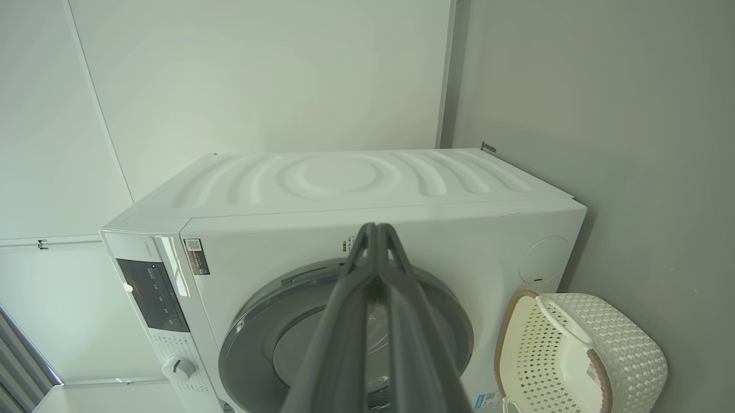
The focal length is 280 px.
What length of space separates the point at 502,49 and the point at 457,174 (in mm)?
396

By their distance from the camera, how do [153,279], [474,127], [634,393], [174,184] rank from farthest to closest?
[474,127], [174,184], [153,279], [634,393]

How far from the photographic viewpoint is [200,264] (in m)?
0.412

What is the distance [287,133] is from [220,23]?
38.5cm

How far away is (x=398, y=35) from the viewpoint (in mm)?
990

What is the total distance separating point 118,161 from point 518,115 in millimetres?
1265

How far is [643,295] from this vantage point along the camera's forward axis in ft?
1.304

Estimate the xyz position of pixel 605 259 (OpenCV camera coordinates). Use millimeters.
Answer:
(392, 46, 456)

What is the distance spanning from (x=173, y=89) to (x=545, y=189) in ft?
3.689

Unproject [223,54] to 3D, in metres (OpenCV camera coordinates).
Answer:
(-0.468, -0.583, 0.915)

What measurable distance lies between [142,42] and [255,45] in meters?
0.343

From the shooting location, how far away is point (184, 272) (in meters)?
0.414

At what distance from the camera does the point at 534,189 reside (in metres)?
0.521

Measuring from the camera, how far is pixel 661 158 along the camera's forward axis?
14.64 inches

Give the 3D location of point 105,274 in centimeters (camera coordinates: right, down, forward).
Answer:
(-104.2, 17.1, 110.8)

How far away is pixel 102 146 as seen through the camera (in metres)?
0.953

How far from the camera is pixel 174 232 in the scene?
38.7 centimetres

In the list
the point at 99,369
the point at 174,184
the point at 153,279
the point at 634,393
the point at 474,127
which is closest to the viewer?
the point at 634,393

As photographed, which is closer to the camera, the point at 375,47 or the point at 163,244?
the point at 163,244

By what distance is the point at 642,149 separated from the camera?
0.396 m

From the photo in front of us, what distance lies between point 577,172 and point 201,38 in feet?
3.647

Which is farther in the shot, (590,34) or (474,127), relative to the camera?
(474,127)
